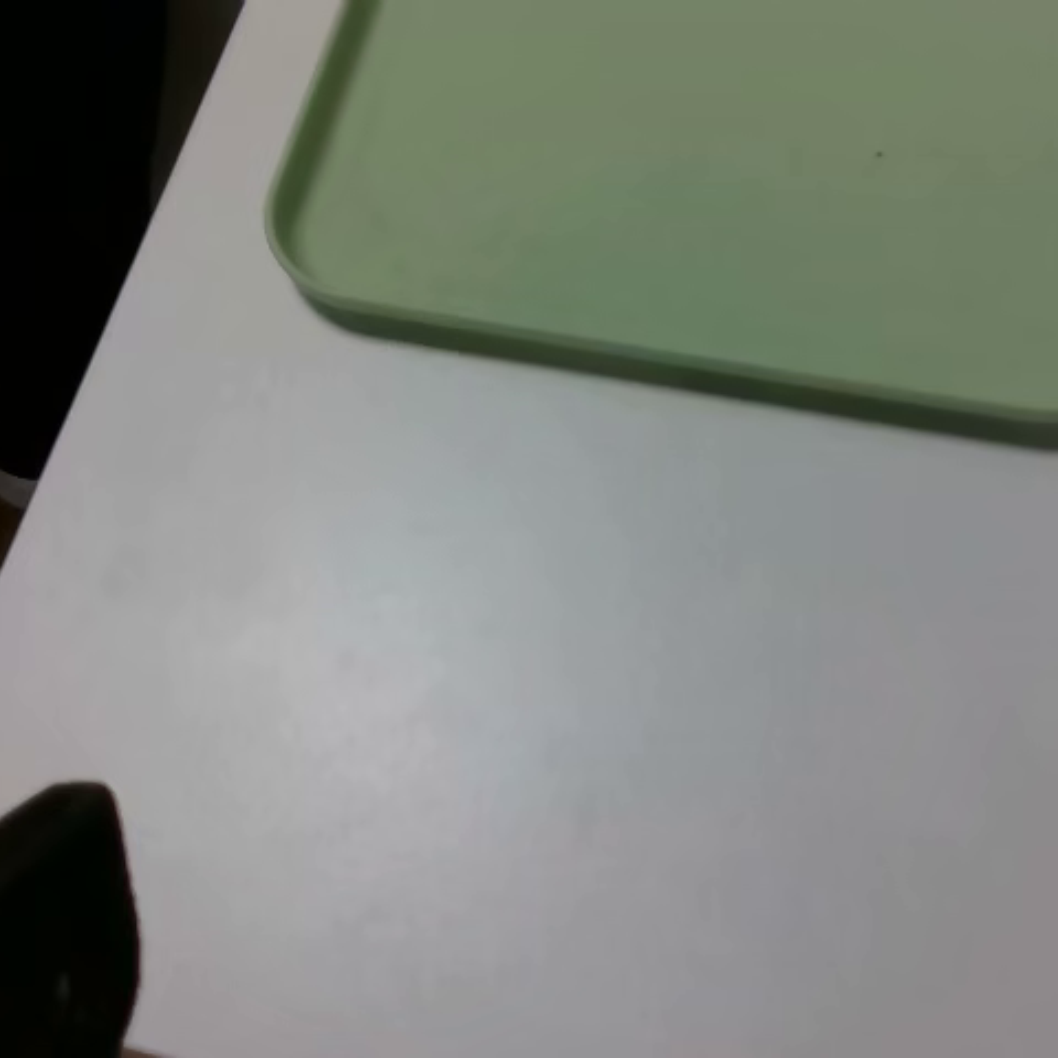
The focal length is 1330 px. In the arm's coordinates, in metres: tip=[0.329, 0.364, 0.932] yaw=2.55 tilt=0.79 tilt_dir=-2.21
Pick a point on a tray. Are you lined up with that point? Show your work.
Tray: pixel (843, 203)
Going straight down, the gripper lands at: (590, 997)
Gap right in the picture ≈ 0.077 m
Gap up in the picture ≈ 0.223 m
Picture right, in the arm's axes = (cos(yaw), sin(yaw)) = (cos(2.55), sin(2.55)) = (-0.830, 0.558)
Picture up, in the arm's axes = (-sin(yaw), cos(yaw)) = (-0.558, -0.830)
Move = gap right × picture right + gap up × picture up = 0.077 × (-0.830, 0.558) + 0.223 × (-0.558, -0.830) = (-0.188, -0.142) m
New position = tip + move = (0.329, 0.364) + (-0.188, -0.142) = (0.141, 0.222) m
Length of the move = √((-0.188)² + (-0.142)²) = 0.236 m
Lined up (within 0.02 m)? 0.236 ≥ 0.02, so no
